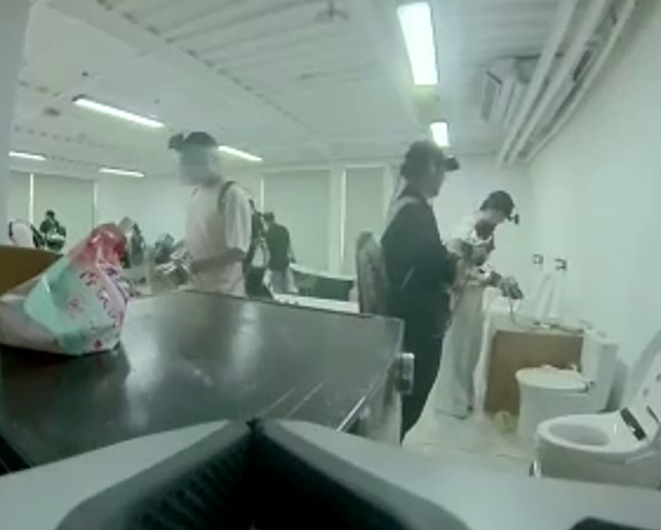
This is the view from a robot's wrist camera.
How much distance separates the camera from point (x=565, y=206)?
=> 3.66m
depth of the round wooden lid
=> No round wooden lid visible
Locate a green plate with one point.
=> No green plate in this image
